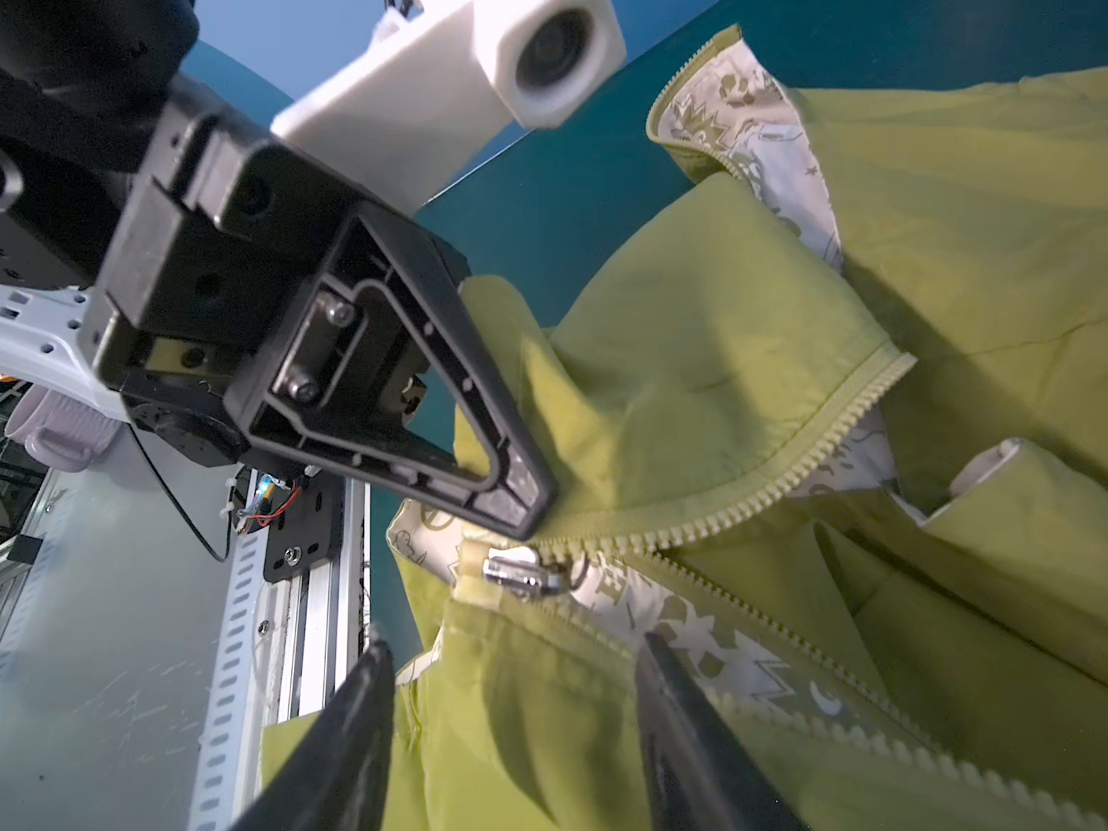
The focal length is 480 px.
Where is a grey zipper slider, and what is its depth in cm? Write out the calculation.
Pixel: (512, 568)
Opposite edges: (488, 554), (566, 592)
Size in the image = sqrt((566 - 488)^2 + (592 - 554)^2) = 87 px
Physical size: about 2.0 cm
Depth = focal length * physical size / size in the image = 480 * 2.0 / 87 = 11.0 cm
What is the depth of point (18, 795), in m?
0.400
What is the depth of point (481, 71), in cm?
11.8
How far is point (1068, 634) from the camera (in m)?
0.139
